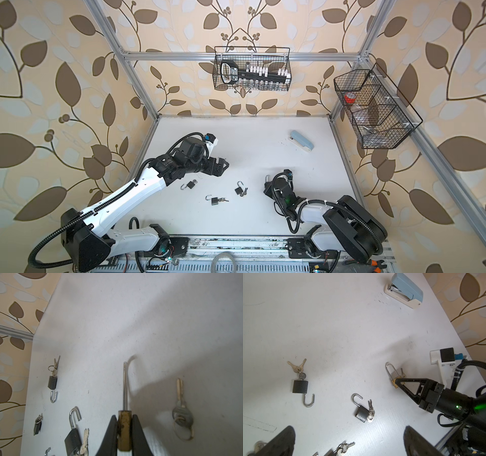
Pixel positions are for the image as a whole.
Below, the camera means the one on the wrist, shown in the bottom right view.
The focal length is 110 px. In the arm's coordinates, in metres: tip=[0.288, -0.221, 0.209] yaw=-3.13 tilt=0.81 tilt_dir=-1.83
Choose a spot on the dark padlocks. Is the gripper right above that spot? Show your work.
Dark padlocks: at (300, 386)
Spot straight below the gripper: (326, 416)
Offset right in the image ≈ -0.068 m
Offset up in the image ≈ 0.065 m
Image right, in the arm's axes = (cos(yaw), sin(yaw)) = (cos(-3.13), sin(-3.13)) = (-1.000, -0.012)
Image up, in the arm's axes = (-sin(yaw), cos(yaw)) = (0.012, -1.000)
Move = offset right × image right + offset up × image up = -0.068 × (-1.000, -0.012) + 0.065 × (0.012, -1.000) = (0.069, -0.064) m
Goal = tip + move = (0.288, -0.221) + (0.069, -0.064) = (0.357, -0.285) m
Length of the move = √(0.069² + (-0.064)²) = 0.094 m
Lined up (within 0.02 m)? 0.094 ≥ 0.02, so no
